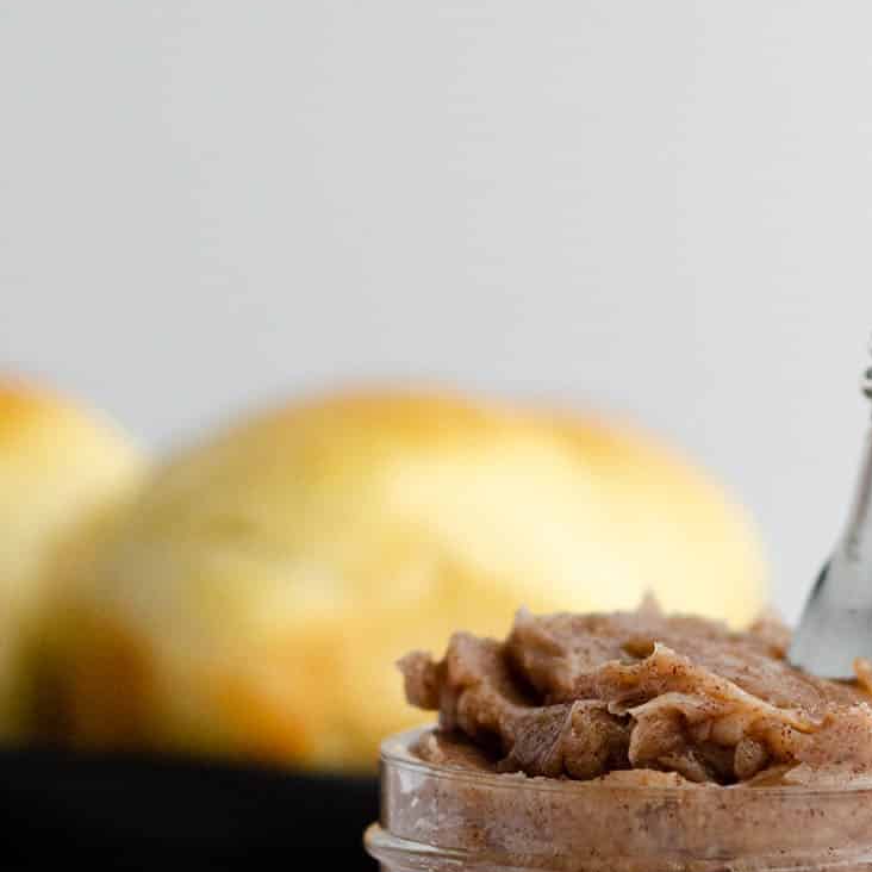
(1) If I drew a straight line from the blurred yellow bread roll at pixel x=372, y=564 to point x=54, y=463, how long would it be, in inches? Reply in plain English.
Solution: 2.9 inches or so.
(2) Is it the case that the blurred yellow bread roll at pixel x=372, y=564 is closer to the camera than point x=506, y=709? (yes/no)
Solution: no
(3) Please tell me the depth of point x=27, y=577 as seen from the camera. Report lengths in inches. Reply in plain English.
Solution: 25.2 inches, roughly.
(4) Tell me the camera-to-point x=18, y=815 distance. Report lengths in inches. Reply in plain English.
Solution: 23.6 inches, roughly.
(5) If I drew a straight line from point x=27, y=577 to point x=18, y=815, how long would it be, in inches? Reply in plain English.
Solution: Just about 2.2 inches.
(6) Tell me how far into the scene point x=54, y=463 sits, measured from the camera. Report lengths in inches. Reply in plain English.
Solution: About 26.1 inches.
